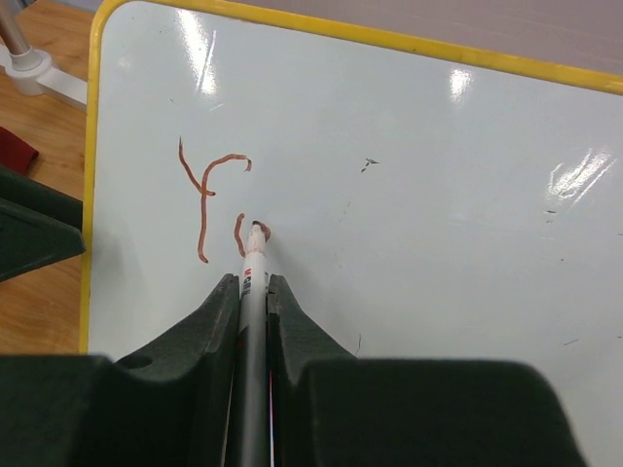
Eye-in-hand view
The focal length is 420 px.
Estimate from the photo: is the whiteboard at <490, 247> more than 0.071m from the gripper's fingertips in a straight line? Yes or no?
Yes
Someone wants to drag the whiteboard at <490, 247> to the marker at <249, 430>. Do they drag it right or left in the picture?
Left
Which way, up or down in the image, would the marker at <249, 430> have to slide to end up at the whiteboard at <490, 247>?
Up
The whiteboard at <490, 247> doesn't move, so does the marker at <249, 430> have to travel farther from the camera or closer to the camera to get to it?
Farther
